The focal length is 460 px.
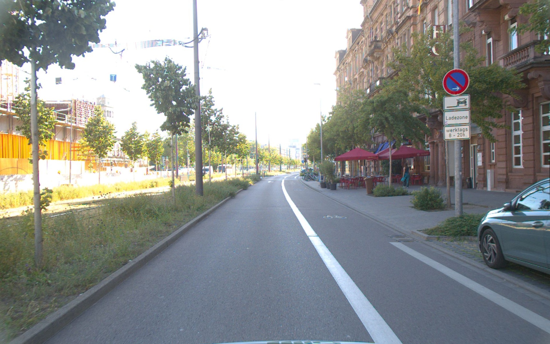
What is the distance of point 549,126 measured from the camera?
19.3 m

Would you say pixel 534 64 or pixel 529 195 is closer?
pixel 529 195

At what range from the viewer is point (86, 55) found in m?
6.99

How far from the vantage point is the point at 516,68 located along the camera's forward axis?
1902 cm

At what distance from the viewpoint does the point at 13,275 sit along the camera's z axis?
5.87m

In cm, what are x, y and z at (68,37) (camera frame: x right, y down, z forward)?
(-296, -176, 650)

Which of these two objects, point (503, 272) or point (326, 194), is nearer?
point (503, 272)

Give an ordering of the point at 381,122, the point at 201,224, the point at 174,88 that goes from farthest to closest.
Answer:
1. the point at 381,122
2. the point at 174,88
3. the point at 201,224

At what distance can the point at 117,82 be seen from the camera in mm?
21379

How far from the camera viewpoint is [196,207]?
16.2 metres

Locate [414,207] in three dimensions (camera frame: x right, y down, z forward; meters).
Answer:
(5.28, 1.41, 18.14)

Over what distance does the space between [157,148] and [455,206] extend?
43.9 metres

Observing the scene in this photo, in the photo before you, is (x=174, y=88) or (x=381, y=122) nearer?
(x=174, y=88)

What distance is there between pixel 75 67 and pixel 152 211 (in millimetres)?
7968

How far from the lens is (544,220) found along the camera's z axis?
6.13 meters

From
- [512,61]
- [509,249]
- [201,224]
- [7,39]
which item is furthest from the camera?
[512,61]

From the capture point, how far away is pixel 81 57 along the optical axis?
23.5ft

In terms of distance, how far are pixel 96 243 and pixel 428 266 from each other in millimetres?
6428

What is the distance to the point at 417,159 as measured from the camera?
35145 mm

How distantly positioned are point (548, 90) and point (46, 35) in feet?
58.3

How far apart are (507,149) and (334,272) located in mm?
18057

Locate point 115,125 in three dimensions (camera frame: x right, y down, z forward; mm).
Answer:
(-13074, -3356, 36878)

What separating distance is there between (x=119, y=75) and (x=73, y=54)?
15.2 meters
